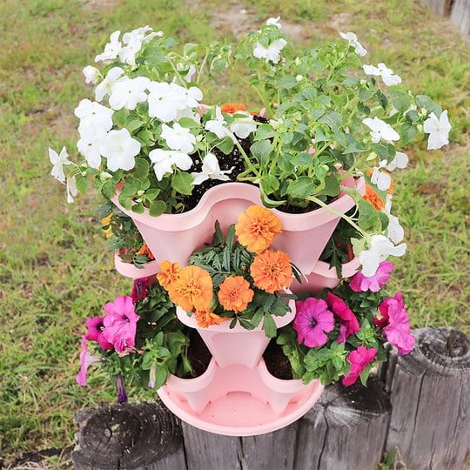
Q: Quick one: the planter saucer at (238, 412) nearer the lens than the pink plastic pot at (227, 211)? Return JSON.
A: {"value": false}
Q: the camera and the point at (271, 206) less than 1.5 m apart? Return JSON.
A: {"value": true}
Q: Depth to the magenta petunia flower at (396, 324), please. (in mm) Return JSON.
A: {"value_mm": 1255}
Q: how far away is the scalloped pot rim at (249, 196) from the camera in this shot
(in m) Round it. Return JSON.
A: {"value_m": 1.10}
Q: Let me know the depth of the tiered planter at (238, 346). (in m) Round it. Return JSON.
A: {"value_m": 1.23}
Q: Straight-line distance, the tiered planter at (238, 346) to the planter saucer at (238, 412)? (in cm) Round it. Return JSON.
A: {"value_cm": 11}
